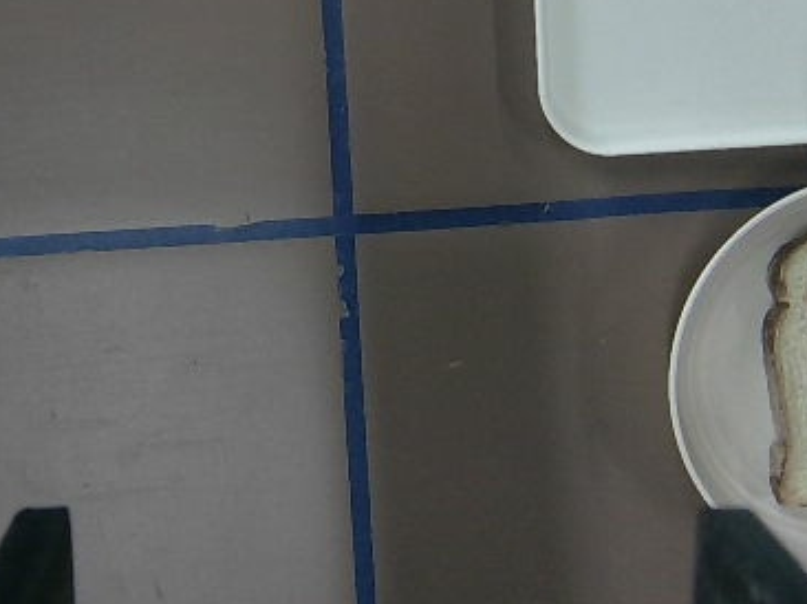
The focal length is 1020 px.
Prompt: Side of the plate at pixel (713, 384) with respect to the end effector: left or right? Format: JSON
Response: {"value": "right"}

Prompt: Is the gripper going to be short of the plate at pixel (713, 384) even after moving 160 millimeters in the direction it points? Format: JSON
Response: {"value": true}

